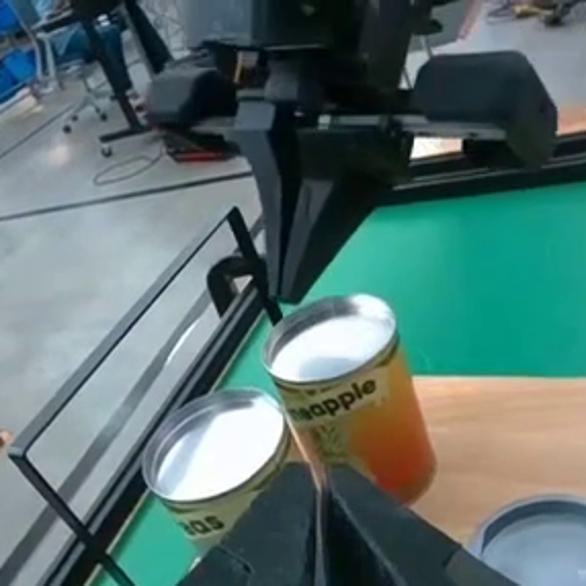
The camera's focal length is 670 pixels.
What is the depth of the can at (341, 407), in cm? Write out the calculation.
True span ≈ 5.6 cm
Edges: (288, 423), (412, 387)
Span in pixels = √((412 - 288)² + (423 - 387)²) = 129 px
Depth = focal length × true span / span in pixels = 670 × 5.6 / 129 = 29.1 cm
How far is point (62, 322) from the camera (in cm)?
289.5
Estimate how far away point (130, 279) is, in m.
2.991
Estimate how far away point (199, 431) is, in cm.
31.1
